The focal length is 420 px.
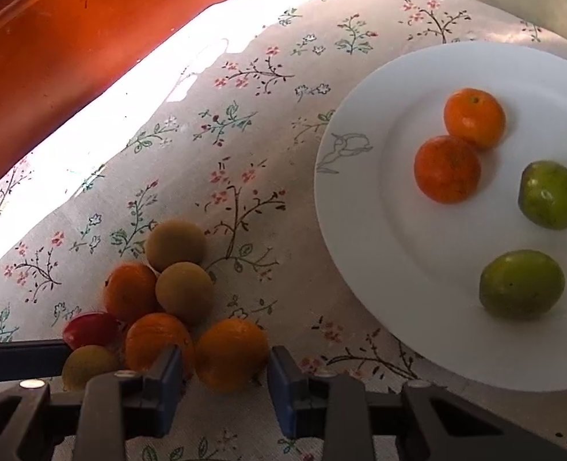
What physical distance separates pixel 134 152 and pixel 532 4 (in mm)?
306

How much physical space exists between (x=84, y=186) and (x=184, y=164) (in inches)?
3.10

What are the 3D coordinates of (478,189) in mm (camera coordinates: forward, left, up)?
(193, -95, 21)

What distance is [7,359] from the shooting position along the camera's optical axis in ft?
0.49

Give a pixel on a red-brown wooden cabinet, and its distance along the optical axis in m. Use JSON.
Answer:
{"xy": [68, 11], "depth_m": 0.282}

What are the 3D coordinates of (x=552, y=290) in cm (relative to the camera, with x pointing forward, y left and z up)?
(13.8, -10.3, -2.1)

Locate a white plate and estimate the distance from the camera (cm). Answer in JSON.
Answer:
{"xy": [366, 236], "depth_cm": 18.7}

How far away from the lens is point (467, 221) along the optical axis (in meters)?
0.18

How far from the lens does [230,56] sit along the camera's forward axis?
31.1cm

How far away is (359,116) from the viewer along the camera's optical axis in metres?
0.22

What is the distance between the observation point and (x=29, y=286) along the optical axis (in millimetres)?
234

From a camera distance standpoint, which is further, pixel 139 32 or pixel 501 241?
pixel 139 32

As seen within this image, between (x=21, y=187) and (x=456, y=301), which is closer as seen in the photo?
(x=456, y=301)

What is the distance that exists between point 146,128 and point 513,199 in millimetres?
241

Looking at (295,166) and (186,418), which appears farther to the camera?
(295,166)

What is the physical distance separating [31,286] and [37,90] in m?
0.18

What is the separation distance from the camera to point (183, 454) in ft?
0.52

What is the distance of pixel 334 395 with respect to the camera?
87 mm

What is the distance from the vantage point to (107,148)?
11.40 inches
